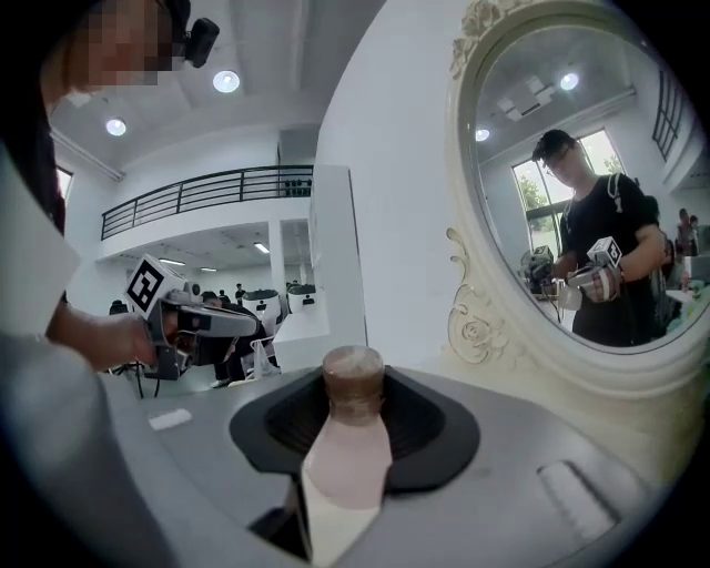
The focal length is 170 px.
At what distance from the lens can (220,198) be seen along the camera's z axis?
2.578 meters

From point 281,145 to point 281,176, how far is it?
1.123 metres

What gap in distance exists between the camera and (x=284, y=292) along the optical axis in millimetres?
2852

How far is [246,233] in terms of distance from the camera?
10.174 ft

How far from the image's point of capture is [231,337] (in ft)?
0.666

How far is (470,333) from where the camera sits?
0.991 feet

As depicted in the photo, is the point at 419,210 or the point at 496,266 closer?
the point at 496,266

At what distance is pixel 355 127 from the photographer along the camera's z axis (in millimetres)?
824

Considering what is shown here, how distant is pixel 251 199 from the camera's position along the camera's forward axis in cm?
272.2

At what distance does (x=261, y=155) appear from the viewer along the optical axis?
2808 millimetres

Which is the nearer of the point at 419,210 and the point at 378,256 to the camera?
the point at 419,210

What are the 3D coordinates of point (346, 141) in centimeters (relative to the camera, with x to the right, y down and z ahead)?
(-5.8, -104.9, 101.9)

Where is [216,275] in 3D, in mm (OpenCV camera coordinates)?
(-4524, -253, 4598)

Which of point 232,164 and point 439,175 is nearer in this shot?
point 439,175

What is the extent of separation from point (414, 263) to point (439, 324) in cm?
20.7

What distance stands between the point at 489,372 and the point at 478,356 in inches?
1.59

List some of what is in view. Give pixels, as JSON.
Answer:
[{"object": "small container", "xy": [348, 432]}]

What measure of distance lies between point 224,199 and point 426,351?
398.0cm
